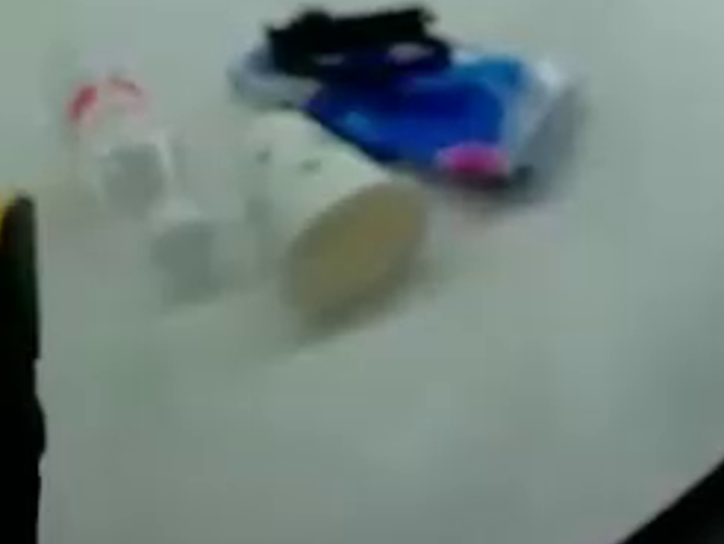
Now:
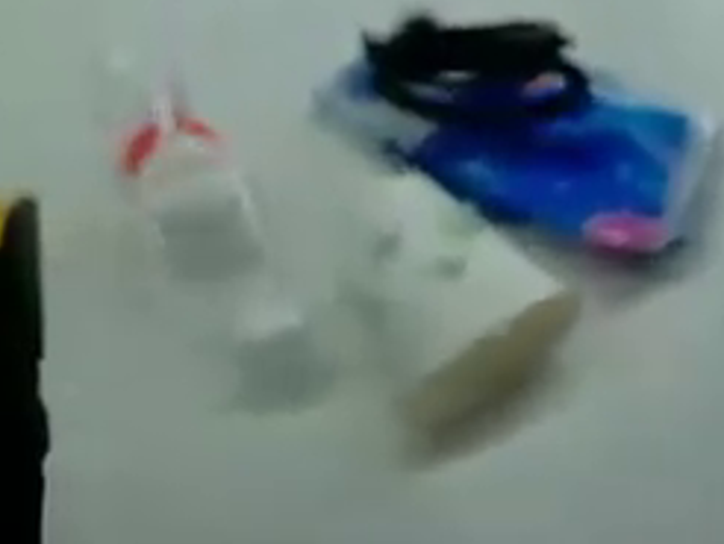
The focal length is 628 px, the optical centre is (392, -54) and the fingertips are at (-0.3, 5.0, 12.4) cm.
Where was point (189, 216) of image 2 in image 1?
[119, 156]
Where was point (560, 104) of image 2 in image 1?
[424, 66]
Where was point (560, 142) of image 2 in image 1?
[422, 93]
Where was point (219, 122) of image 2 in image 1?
[144, 82]
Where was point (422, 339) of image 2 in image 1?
[289, 225]
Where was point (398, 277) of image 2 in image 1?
[270, 179]
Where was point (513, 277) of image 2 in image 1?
[353, 171]
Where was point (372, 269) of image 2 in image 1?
[253, 173]
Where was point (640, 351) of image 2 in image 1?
[499, 257]
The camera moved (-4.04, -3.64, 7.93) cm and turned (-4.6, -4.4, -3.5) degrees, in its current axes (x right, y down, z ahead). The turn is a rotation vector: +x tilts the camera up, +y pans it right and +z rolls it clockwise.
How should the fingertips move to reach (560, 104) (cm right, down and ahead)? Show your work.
In image 1: (424, 66)
Lens distortion: too large to triangulate
Depth by eye ~ 29.9 cm
Right of the camera ~ 8.4 cm
Down from the camera ~ 7.9 cm
From the fingertips = (right, down, depth) - fingertips = (8.4, 7.9, 29.9) - (-0.3, 5.0, 12.4) = (8.7, 2.9, 17.5) cm
If I closed now, would that point be between the fingertips? no
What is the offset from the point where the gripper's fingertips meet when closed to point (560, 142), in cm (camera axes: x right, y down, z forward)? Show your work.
In image 1: (422, 93)
Lens distortion: too large to triangulate
Depth by eye ~ 28.9 cm
Right of the camera ~ 8.2 cm
Down from the camera ~ 9.6 cm
From the fingertips = (right, down, depth) - fingertips = (8.2, 9.6, 28.9) - (-0.3, 5.0, 12.4) = (8.5, 4.6, 16.5) cm
If I closed now, would that point be between the fingertips? no
